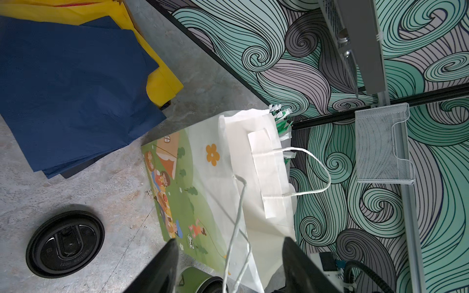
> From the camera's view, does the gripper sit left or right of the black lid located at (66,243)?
Right.
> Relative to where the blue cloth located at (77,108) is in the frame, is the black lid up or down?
Down.
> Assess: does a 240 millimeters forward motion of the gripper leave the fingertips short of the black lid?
No.
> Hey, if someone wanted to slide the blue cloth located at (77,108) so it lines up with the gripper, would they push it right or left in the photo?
Right.
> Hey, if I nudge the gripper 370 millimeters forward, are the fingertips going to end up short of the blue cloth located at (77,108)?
No.
